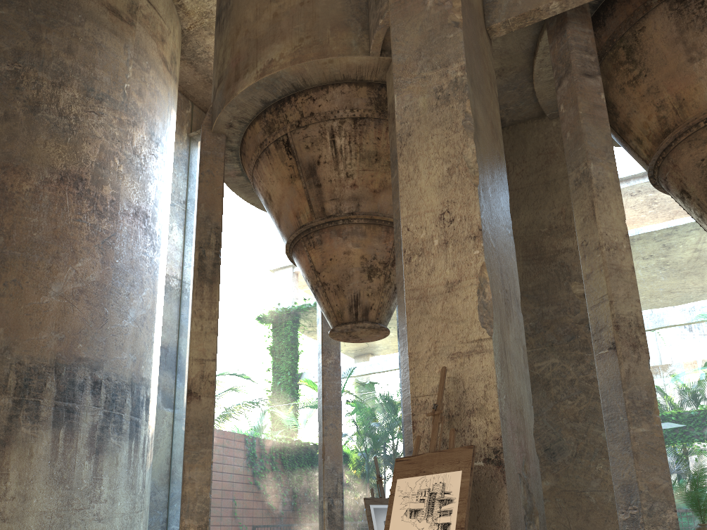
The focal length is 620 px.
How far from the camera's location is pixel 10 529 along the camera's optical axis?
294 inches

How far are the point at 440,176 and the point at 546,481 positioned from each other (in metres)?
4.37

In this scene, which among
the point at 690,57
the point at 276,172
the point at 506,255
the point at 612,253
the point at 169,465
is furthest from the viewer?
the point at 169,465

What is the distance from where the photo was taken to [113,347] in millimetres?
9441

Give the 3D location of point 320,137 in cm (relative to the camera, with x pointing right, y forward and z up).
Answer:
(-41, 795, 156)

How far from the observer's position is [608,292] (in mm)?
5337

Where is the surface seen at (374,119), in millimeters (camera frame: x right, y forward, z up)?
(259, 7902, 1772)

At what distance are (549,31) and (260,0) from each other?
365cm

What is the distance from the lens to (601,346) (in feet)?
17.4

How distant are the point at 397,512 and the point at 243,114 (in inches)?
240

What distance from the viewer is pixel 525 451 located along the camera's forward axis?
14.4ft

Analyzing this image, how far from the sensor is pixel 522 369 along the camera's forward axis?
4.85 metres

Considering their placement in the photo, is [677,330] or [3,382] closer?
[3,382]

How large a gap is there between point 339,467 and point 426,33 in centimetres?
639

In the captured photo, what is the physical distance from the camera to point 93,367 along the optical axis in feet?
29.6

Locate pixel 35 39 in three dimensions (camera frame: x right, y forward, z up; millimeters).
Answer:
(-5012, 10290, 3528)

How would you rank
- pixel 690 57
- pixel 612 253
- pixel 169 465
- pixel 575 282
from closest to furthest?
pixel 612 253 → pixel 690 57 → pixel 575 282 → pixel 169 465

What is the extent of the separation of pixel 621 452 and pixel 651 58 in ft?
13.3

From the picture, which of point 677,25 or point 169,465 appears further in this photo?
point 169,465

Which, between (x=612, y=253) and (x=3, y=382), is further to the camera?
(x=3, y=382)

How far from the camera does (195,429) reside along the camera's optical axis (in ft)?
22.9

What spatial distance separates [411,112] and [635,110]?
3113mm

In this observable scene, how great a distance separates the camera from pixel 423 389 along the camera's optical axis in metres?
4.28
